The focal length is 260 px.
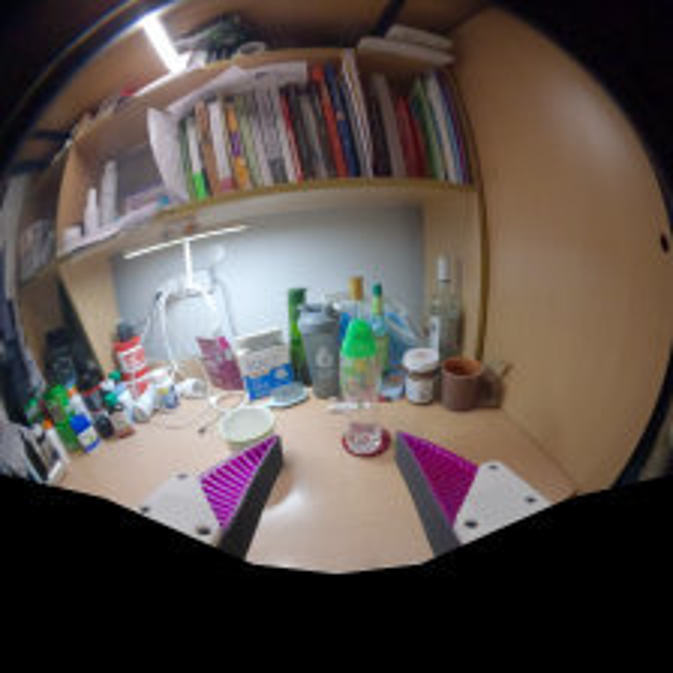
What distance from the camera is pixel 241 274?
766mm

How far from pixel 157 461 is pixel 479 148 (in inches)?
36.97

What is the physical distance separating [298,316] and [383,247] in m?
0.383

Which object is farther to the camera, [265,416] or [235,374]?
[235,374]

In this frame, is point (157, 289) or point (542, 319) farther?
point (157, 289)

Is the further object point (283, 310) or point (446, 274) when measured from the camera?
point (283, 310)

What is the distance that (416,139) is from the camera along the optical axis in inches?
16.17

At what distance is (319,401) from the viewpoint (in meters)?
0.607

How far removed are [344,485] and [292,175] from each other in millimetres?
540

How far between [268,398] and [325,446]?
232 mm

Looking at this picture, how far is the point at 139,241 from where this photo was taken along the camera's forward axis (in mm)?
435

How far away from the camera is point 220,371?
0.649 metres

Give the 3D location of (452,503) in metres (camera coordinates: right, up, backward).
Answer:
(0.044, -0.064, -0.078)

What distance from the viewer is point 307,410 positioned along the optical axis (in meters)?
0.578

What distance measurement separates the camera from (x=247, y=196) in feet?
1.236

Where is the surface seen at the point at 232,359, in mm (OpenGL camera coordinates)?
(-266, -61, -635)

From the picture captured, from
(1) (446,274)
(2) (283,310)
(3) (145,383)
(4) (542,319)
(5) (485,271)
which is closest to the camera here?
(4) (542,319)

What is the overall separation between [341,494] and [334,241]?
2.257 feet

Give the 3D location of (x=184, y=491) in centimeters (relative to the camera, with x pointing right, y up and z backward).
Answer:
(-6.2, -6.4, -7.9)

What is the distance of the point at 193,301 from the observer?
0.758 meters

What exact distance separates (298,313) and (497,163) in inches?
22.56

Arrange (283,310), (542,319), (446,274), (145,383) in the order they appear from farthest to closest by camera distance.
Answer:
(283,310), (145,383), (446,274), (542,319)

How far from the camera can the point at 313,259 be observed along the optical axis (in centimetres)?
79.1
